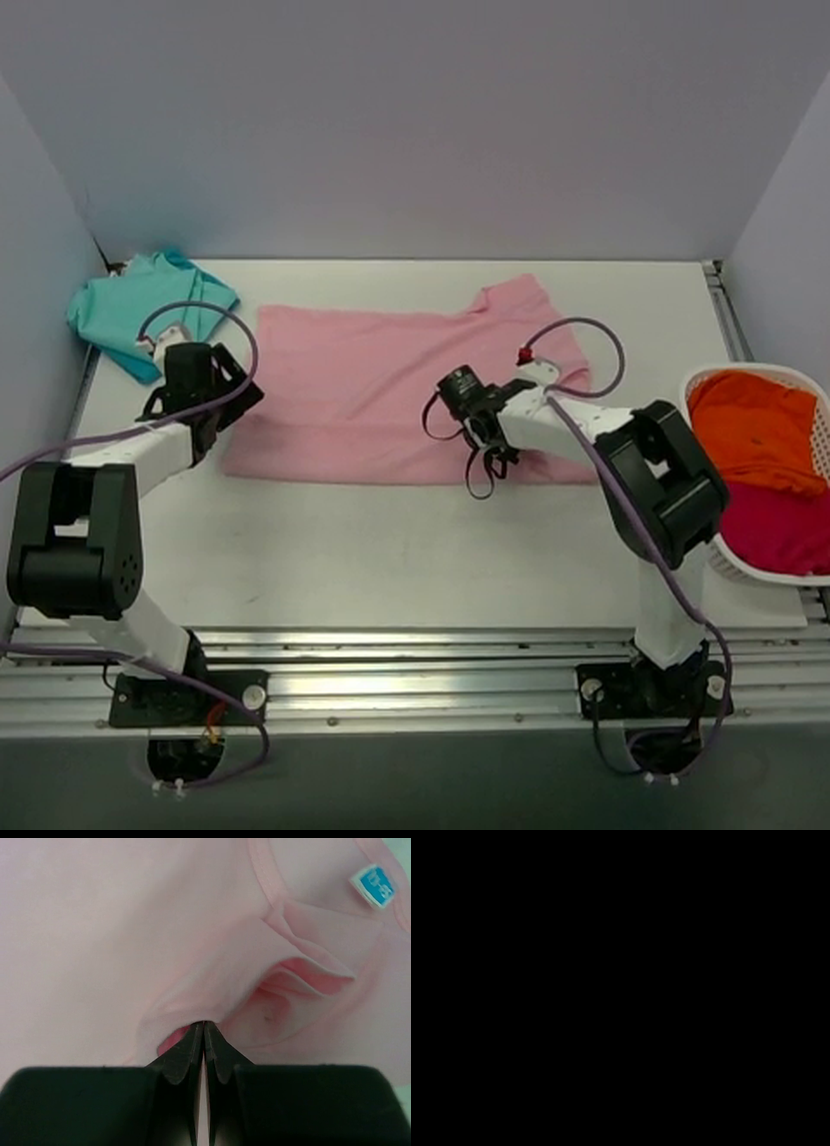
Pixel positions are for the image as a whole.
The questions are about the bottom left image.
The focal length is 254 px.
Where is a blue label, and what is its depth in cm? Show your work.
Pixel: (374, 885)
Opposite edges: (360, 870), (389, 901)
Size in pixels = √((389 − 360)² + (901 − 870)²) = 42 px
True size ≈ 2.9 cm
Depth = focal length × true size ÷ size in pixels = 254 × 2.9 ÷ 42 = 17.5 cm
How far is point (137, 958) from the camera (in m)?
0.188
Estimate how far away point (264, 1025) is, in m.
0.192
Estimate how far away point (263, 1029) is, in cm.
19.2
